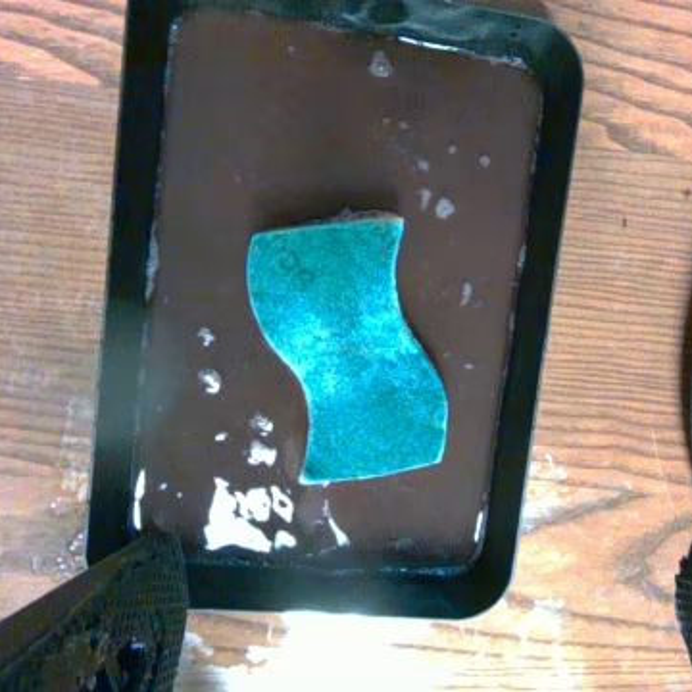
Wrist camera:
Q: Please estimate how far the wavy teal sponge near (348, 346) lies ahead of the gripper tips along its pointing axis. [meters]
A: approximately 0.187 metres
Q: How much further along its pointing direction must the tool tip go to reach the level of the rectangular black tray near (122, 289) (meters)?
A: approximately 0.176 metres
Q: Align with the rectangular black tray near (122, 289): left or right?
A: left
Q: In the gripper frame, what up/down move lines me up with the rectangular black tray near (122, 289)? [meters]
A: down by 0.021 metres
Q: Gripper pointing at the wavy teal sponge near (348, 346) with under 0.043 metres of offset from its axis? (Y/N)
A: N
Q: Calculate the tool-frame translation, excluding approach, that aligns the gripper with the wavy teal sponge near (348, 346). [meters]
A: left by 0.039 metres, down by 0.054 metres
